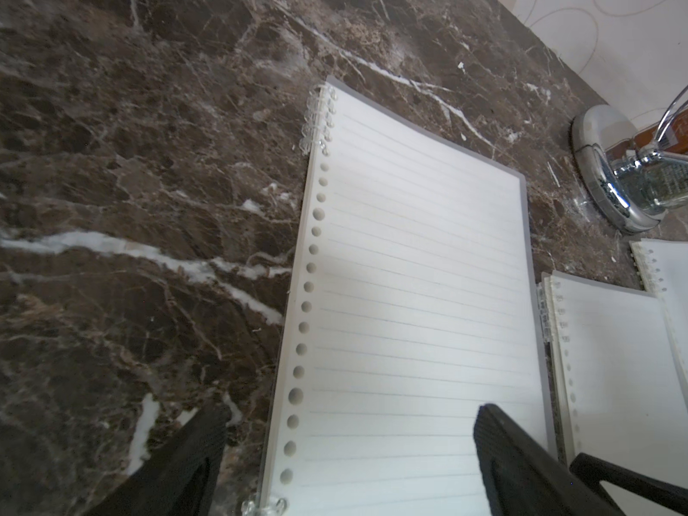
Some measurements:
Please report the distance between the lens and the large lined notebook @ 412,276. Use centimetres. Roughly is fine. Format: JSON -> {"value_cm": 18}
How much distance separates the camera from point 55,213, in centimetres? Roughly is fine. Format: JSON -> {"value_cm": 12}
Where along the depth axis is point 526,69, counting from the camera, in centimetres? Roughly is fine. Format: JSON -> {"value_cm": 32}
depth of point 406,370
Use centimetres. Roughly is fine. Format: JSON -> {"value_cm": 16}
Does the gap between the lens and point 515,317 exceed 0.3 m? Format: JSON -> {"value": false}
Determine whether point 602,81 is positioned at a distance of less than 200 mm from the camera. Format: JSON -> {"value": false}
